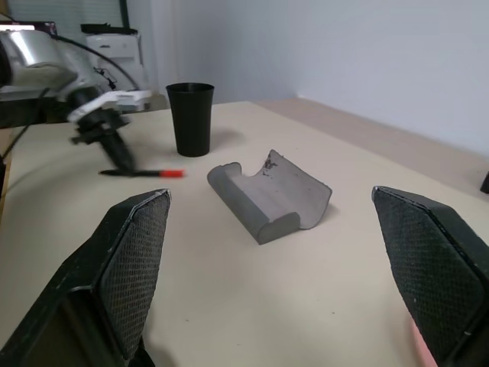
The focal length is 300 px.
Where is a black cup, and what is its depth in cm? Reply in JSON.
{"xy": [194, 138], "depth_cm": 51.5}
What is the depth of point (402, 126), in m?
0.723
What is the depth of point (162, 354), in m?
0.225
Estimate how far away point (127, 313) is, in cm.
6.7
